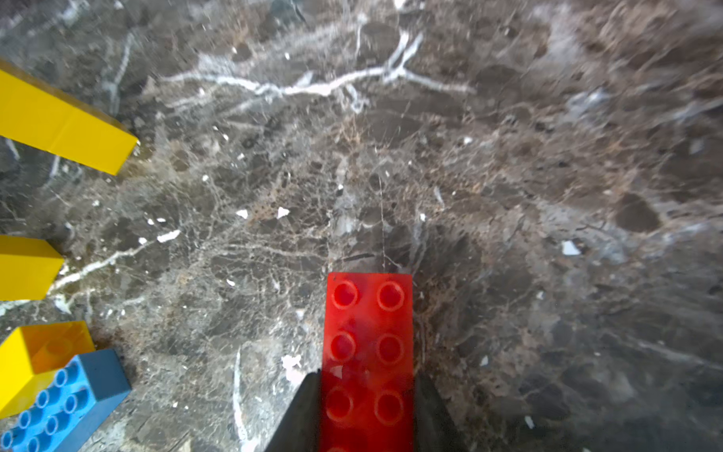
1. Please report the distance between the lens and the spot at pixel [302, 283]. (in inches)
6.0 in
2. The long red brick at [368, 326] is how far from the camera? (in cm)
9.1 cm
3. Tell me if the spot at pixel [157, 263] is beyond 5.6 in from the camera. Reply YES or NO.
YES
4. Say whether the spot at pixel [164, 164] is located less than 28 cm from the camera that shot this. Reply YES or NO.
YES
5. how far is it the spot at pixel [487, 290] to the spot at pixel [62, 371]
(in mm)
239 mm
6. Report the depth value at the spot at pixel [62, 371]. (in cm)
15.4 cm
